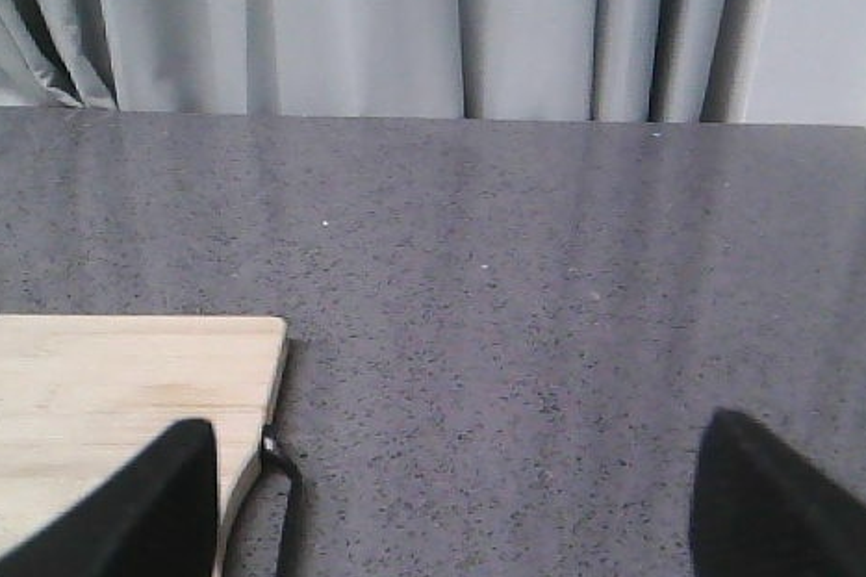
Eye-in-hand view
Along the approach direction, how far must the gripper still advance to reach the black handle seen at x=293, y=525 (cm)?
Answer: approx. 21.3 cm
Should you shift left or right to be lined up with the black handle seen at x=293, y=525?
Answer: left
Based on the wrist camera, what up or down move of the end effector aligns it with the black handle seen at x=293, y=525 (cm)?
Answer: down by 17.6 cm
